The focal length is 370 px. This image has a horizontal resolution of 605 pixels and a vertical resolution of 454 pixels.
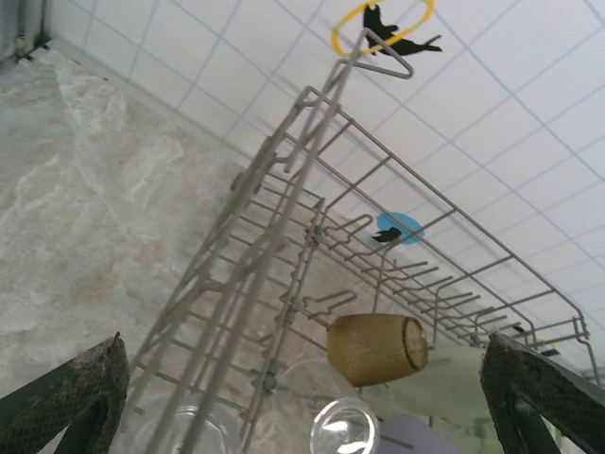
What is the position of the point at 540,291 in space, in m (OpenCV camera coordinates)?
(0.430, 0.113, 0.660)

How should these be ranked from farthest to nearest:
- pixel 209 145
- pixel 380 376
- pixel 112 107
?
pixel 209 145 > pixel 112 107 > pixel 380 376

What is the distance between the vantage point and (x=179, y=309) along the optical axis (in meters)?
0.352

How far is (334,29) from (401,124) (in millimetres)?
142

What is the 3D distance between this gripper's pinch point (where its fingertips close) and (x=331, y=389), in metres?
0.226

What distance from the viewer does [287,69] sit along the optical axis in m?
0.442

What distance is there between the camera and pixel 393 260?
24.30 inches

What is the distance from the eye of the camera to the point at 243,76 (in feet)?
1.506

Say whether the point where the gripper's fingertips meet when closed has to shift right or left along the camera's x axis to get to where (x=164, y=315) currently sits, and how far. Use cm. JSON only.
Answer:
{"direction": "left", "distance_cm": 13.1}

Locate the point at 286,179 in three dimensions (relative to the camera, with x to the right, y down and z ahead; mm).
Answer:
(-21, -72, 543)

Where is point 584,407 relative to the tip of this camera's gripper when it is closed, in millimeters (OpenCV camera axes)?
(47, -2, -33)

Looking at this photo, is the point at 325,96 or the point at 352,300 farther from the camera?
the point at 352,300

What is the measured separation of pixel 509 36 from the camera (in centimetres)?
37.3

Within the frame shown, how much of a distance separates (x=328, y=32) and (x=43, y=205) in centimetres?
33.8

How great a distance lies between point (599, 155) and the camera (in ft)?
1.478

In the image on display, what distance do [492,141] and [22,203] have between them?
0.519 meters

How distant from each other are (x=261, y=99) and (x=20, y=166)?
0.274m

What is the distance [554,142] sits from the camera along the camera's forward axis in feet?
1.472

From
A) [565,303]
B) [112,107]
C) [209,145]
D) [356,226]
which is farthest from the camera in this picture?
[565,303]

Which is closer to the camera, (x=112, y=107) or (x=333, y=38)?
(x=333, y=38)

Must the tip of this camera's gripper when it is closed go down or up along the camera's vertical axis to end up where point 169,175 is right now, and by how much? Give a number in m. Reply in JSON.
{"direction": "up", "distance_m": 0.096}

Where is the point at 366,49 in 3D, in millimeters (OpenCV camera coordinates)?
(72, -198, 409)

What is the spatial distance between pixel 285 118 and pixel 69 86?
25.6 cm

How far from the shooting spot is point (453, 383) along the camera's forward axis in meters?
0.370

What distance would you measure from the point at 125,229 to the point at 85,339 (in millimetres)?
113

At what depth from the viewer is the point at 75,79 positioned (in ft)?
1.397
